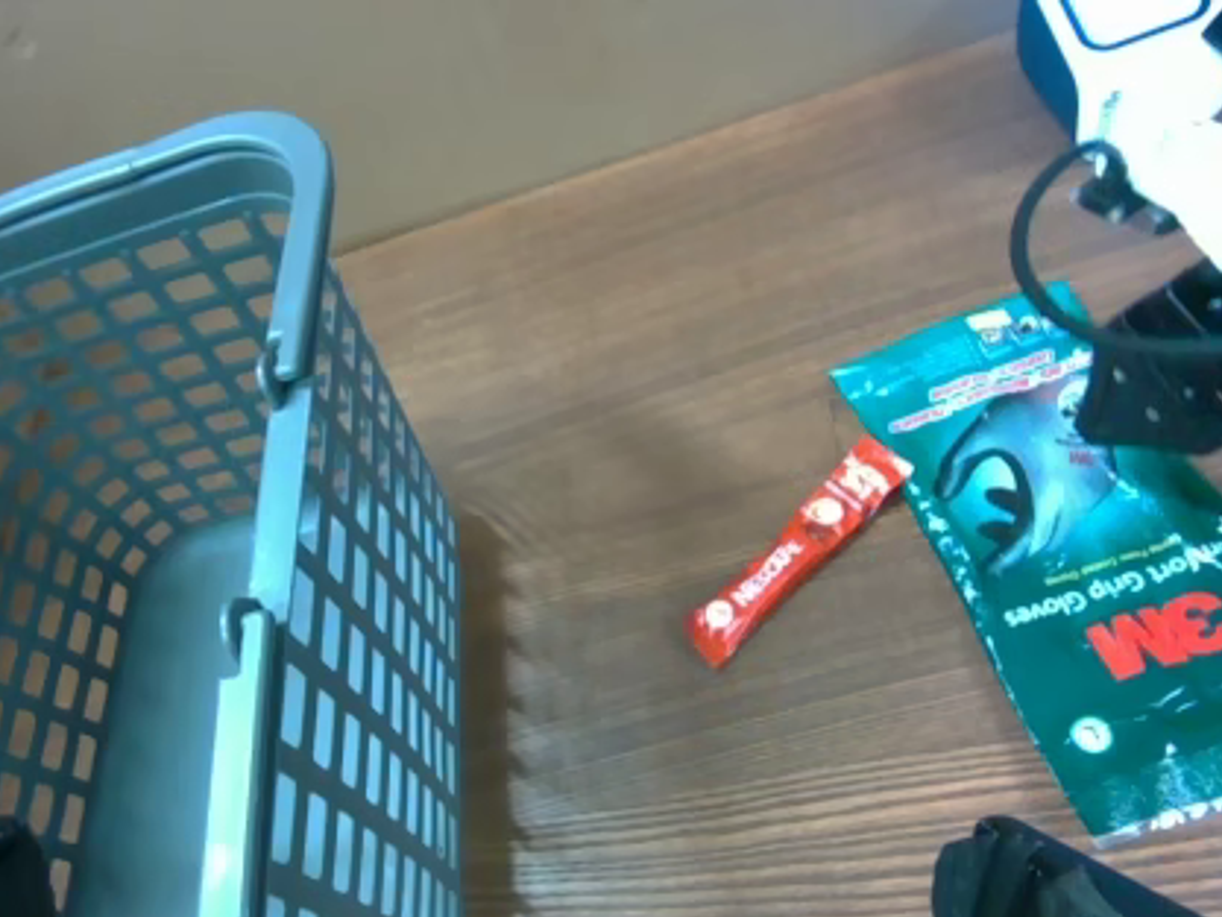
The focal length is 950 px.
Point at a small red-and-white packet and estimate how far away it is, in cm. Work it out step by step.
Position in the image: (836, 511)
Edges: (698, 652), (892, 451)
Apparent size = sqrt((892 - 698)^2 + (652 - 451)^2) = 279 px
True size: about 15.5 cm
Depth = focal length * true size / apparent size = 950 * 15.5 / 279 = 52.8 cm
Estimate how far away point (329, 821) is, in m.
0.321
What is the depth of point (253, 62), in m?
0.667
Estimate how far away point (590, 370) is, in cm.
64.9
